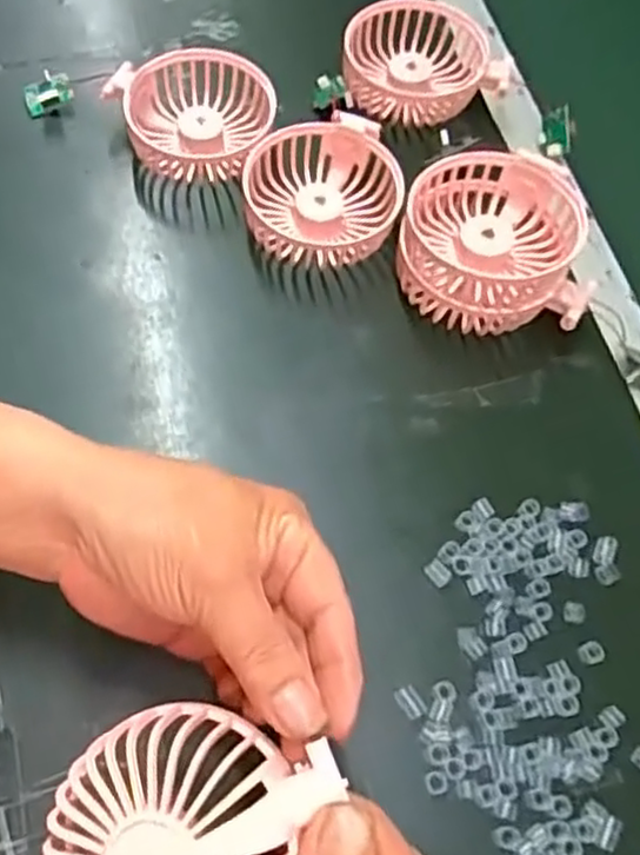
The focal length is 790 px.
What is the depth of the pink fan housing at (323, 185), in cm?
46.6
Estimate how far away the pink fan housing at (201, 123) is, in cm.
49.4
